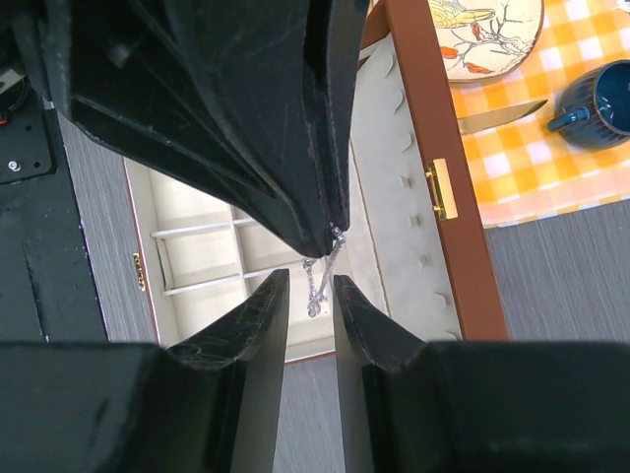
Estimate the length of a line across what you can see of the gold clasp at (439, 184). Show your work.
True size ≈ 3.1 cm
Edge pixels: (434, 161), (447, 219)
Size in pixels = √((447 − 434)² + (219 − 161)²) = 59 px
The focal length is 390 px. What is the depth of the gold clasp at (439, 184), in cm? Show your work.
Depth = focal length × true size ÷ size in pixels = 390 × 3.1 ÷ 59 = 20.5 cm
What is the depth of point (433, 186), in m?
0.20
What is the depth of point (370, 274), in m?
0.33
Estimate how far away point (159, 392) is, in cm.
3.7
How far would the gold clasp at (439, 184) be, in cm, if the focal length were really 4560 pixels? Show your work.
Depth = focal length × true size ÷ size in pixels = 4560 × 3.1 ÷ 59 = 239.6 cm
